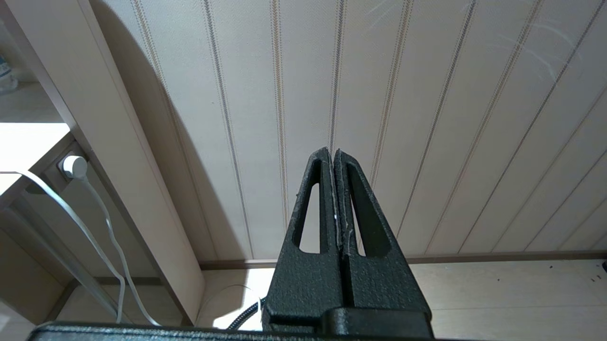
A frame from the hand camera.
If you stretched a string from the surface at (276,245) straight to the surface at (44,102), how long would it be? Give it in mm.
718

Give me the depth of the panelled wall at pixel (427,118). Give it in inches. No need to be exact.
26

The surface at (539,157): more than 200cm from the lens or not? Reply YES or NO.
NO

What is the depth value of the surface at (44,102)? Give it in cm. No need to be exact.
53

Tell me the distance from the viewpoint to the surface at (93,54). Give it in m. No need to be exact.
0.52

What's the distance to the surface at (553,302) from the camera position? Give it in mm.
854

